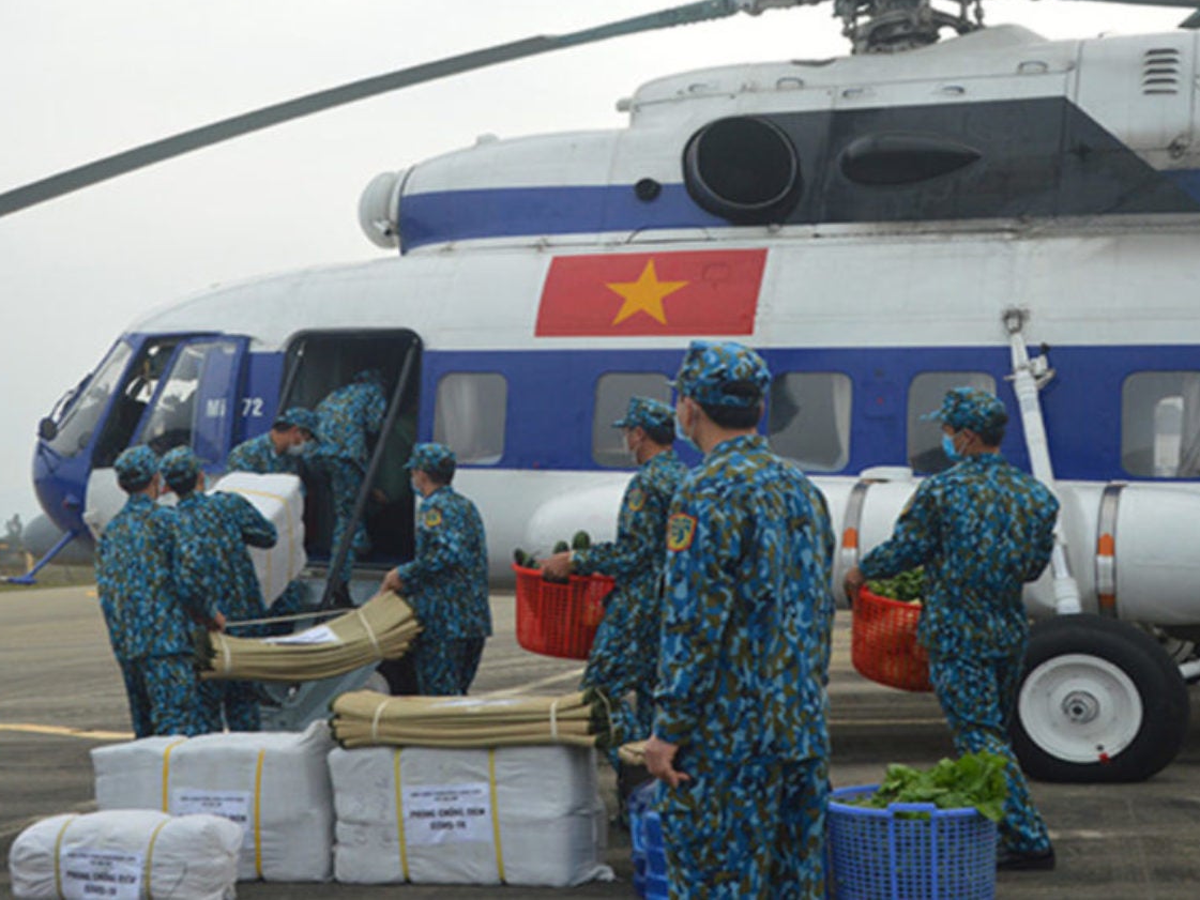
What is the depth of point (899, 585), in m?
7.980
